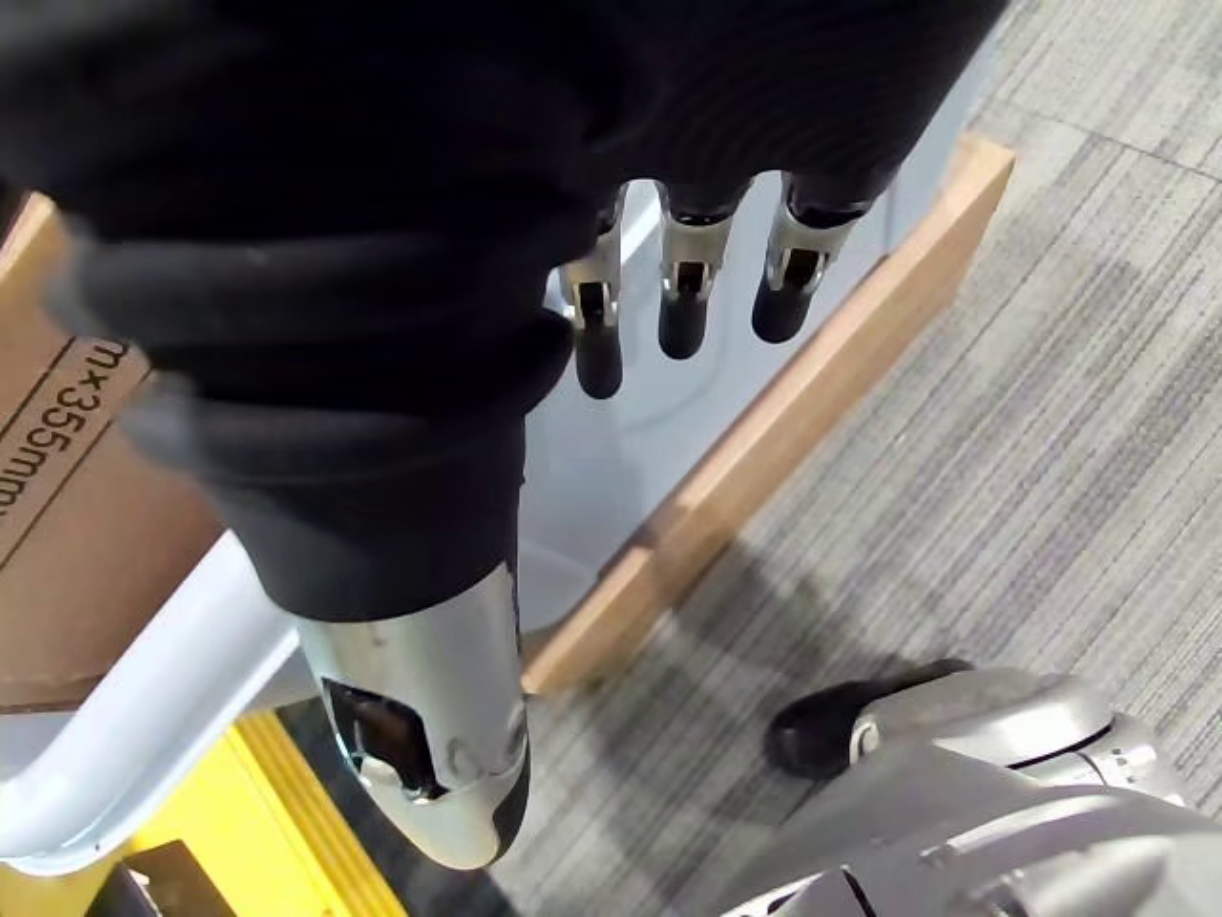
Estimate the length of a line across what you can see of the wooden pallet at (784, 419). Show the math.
Physical size ≈ 54.3 cm
Opposite edges: (544, 695), (1015, 155)
Size in pixels = √((1015 - 544)² + (695 - 155)²) = 717 px
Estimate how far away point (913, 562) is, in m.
0.544
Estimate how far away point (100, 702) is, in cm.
14.3
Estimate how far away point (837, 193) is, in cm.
9.0
